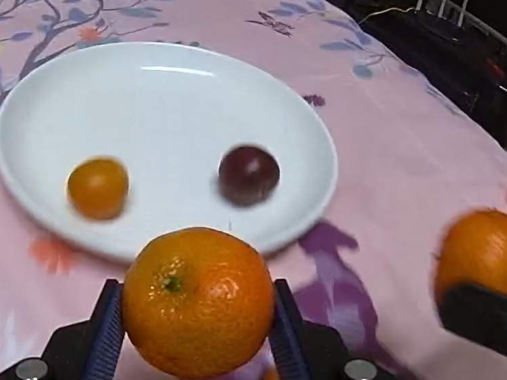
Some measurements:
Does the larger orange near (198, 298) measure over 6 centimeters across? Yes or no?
no
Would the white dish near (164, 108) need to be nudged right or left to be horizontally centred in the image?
right
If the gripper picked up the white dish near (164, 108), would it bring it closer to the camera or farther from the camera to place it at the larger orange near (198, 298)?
closer
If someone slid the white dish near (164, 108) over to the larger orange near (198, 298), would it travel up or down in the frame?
down
